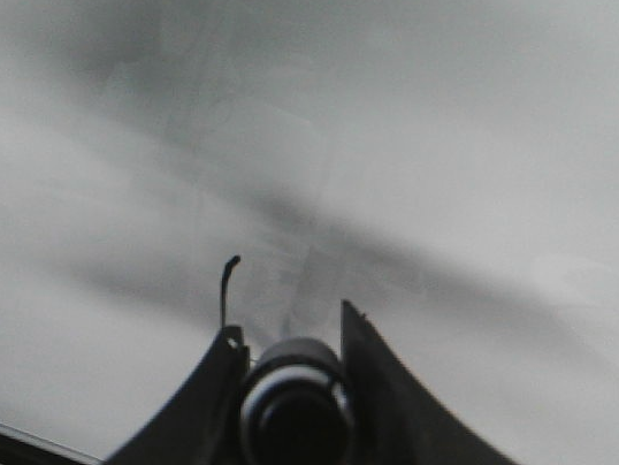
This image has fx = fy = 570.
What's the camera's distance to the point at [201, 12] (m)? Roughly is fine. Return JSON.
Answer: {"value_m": 0.16}
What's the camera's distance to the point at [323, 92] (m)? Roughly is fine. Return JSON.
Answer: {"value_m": 0.16}
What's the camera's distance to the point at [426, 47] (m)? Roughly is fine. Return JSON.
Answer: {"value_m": 0.15}
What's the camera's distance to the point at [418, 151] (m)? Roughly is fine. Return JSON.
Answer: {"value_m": 0.17}
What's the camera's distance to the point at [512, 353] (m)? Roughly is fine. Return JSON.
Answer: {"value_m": 0.20}
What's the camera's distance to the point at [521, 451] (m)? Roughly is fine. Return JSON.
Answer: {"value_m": 0.22}
